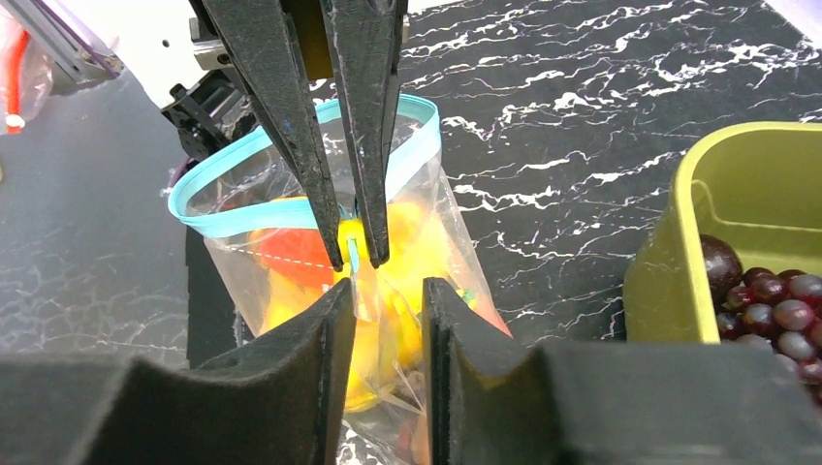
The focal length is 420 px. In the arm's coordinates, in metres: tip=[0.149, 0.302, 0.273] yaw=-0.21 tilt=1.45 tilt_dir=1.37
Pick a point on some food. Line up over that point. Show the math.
Food: pixel (769, 309)
Spot straight below the gripper: (421, 414)
Gap right in the image: about 0.252 m
Gap up in the image: about 0.046 m
Image right, in the arm's axes = (cos(yaw), sin(yaw)) = (cos(-0.21), sin(-0.21)) = (0.978, -0.208)
Image up, in the arm's axes = (-sin(yaw), cos(yaw)) = (0.208, 0.978)
Move = gap right * image right + gap up * image up = 0.252 * (0.978, -0.208) + 0.046 * (0.208, 0.978) = (0.256, -0.007) m
Goal = tip + move = (0.149, 0.302) + (0.256, -0.007) = (0.405, 0.295) m
Length of the move = sqrt(0.256^2 + (-0.007)^2) = 0.256 m
Lined up to begin with (within 0.02 m)? 0.256 >= 0.02, so no
